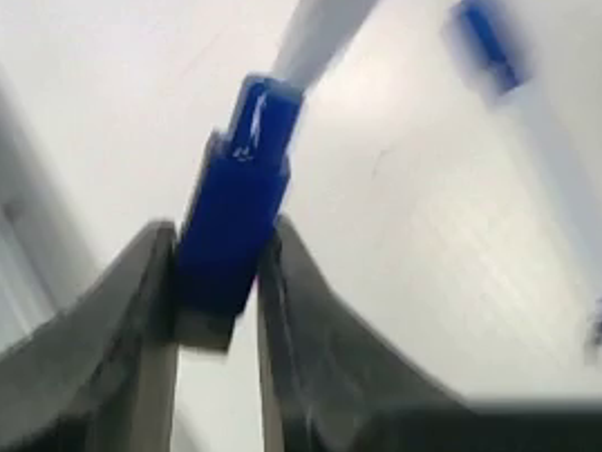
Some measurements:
**Question:** which one closer to camera, the point at x=115, y=424 or the point at x=500, y=318?
**Answer:** the point at x=115, y=424

**Question:** Do you think the point at x=571, y=278 or the point at x=106, y=213 is closer to the camera?
**Answer:** the point at x=571, y=278

**Question:** Give me the range from the camera to the point at x=544, y=372.
**Answer:** around 27.1 centimeters

**Question:** camera to the point at x=585, y=276 distance pls
**Answer:** around 26.2 centimeters

**Question:** what is distance of the point at x=410, y=184 to the camera
**Answer:** around 29.5 centimeters

**Question:** Now find how far the point at x=544, y=372 is from the point at x=585, y=276.
**Answer:** around 3.2 centimeters

